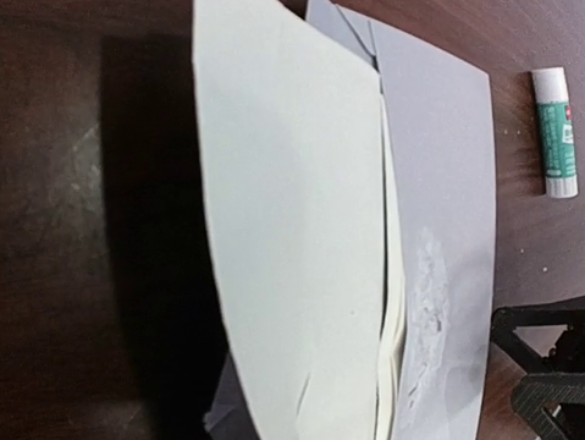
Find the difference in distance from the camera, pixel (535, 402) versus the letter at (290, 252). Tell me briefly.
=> About 48 millimeters.
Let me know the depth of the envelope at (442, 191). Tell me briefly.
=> 160 millimeters from the camera.
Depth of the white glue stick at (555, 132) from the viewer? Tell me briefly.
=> That's 233 millimeters.
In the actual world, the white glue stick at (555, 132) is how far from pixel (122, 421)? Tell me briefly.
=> The distance is about 284 millimeters.
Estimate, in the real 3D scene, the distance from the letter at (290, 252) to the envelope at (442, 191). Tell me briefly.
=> 94 millimeters
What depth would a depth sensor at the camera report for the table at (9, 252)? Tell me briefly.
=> Estimated at 67 millimeters.
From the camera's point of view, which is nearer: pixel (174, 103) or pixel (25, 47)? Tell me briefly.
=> Pretty sure it's pixel (25, 47).
